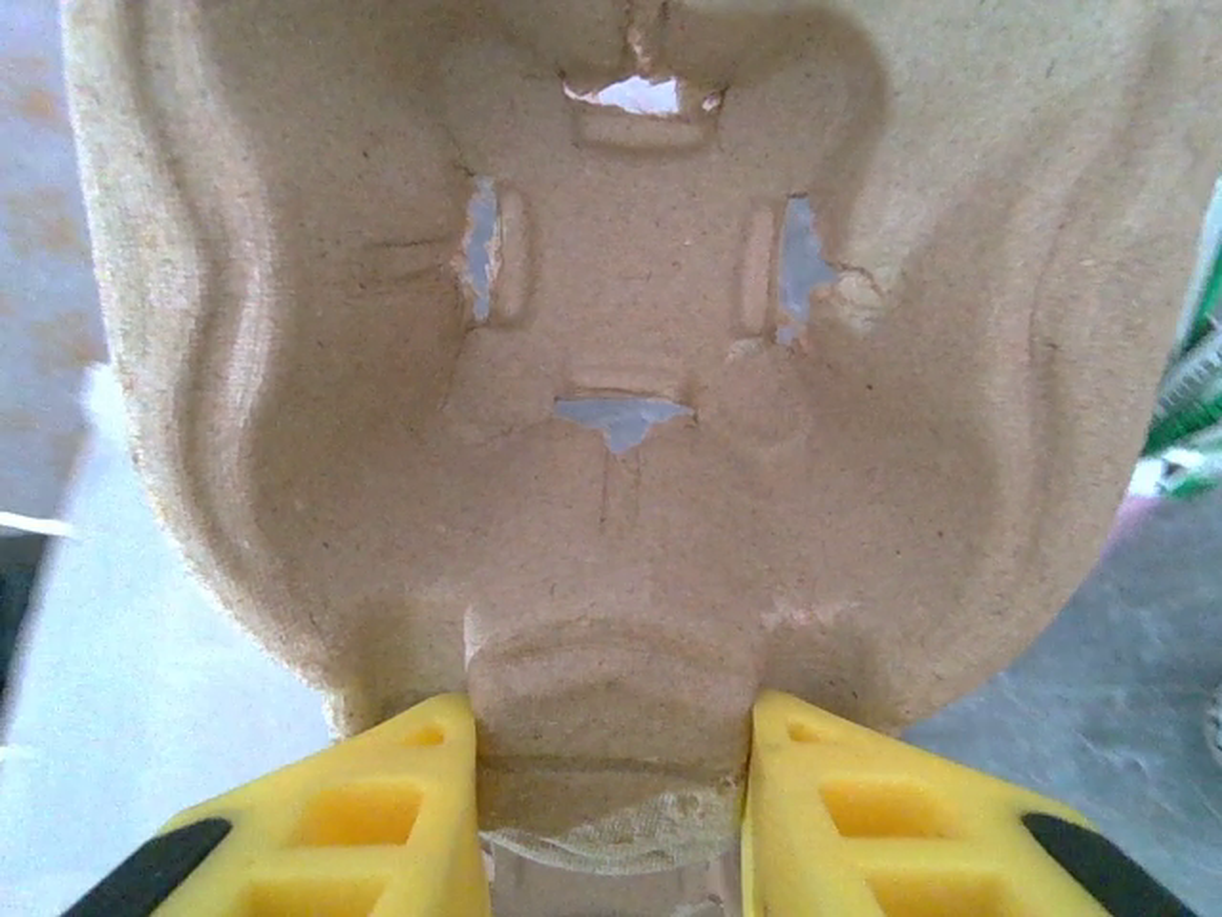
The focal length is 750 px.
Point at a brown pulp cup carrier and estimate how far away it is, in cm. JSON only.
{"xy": [881, 488], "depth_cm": 9.5}
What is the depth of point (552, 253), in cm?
11.0
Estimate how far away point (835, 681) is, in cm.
9.0
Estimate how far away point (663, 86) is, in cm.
9.9
